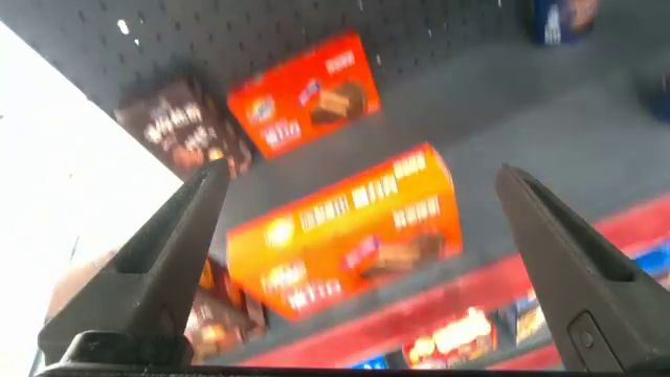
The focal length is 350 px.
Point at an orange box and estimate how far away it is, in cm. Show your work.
Pixel: (298, 101)
Opposite edges: (243, 126), (369, 66)
Size in pixels = sqrt((369 - 243)^2 + (126 - 66)^2) = 140 px
True size ≈ 16.3 cm
Depth = focal length * true size / size in pixels = 350 * 16.3 / 140 = 40.8 cm
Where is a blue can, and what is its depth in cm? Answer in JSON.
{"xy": [563, 17], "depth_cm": 38.6}
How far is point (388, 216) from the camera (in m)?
0.218
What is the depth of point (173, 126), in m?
0.371
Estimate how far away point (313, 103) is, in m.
0.413
